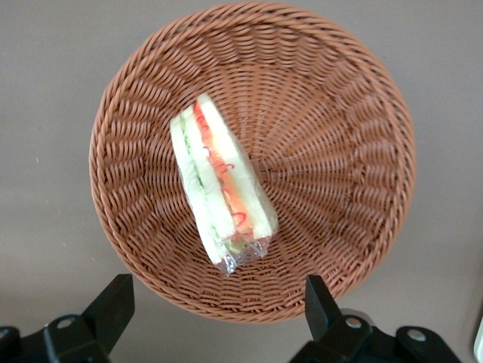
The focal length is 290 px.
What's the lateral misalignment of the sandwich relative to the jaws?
left: 0.6 cm
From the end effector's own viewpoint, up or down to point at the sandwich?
up
